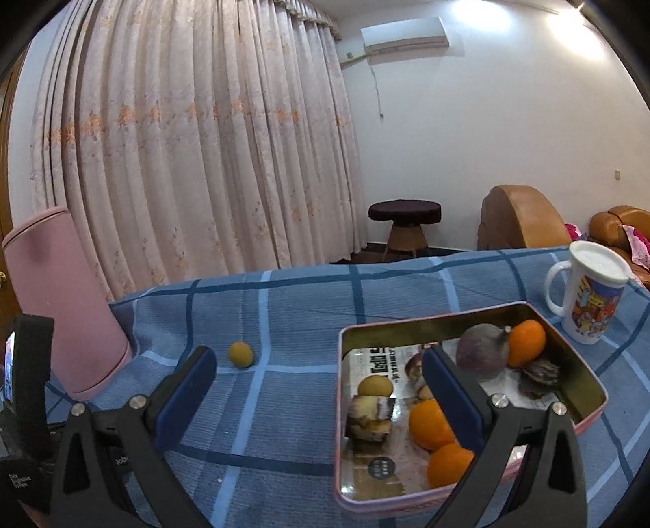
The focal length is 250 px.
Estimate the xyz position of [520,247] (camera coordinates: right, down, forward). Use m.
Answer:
(0.897, -0.135, 0.820)

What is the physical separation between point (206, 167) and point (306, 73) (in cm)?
127.3

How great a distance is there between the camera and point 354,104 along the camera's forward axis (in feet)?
6.741

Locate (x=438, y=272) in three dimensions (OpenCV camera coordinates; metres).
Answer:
(0.140, -0.006, 0.262)

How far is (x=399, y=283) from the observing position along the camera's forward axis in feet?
0.872

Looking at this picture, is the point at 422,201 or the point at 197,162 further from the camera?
the point at 422,201

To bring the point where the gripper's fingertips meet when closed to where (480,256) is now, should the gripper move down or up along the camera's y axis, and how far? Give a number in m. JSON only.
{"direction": "up", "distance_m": 0.064}

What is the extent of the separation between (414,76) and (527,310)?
2499 millimetres

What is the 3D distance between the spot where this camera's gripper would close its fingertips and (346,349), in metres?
0.098

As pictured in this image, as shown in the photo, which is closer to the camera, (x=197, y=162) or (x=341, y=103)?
(x=197, y=162)

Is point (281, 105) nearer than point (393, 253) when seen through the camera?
Yes

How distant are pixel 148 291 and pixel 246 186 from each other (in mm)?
1029

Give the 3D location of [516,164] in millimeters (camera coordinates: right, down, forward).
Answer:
(1777, -1017, 1510)

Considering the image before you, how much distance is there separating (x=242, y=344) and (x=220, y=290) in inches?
3.26

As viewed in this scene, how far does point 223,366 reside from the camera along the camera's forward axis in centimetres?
25.1

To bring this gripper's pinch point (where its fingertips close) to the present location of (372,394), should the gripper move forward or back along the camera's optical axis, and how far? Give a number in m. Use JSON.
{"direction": "forward", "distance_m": 0.040}

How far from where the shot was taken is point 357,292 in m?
0.267

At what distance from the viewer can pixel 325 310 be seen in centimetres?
26.4

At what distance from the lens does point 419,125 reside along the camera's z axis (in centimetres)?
186.4

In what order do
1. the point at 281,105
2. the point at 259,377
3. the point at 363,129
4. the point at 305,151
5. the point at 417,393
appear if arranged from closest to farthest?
the point at 417,393 → the point at 259,377 → the point at 281,105 → the point at 305,151 → the point at 363,129

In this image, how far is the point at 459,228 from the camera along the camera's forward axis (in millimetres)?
2113

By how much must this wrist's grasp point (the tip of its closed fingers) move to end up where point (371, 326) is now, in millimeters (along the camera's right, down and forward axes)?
(46, 5, 81)

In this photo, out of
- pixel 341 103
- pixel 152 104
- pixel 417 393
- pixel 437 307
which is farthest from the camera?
pixel 341 103

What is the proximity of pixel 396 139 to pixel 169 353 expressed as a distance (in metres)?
2.491

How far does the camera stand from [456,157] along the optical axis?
5.993ft

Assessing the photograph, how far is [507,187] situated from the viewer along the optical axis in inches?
39.90

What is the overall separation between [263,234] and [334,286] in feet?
3.723
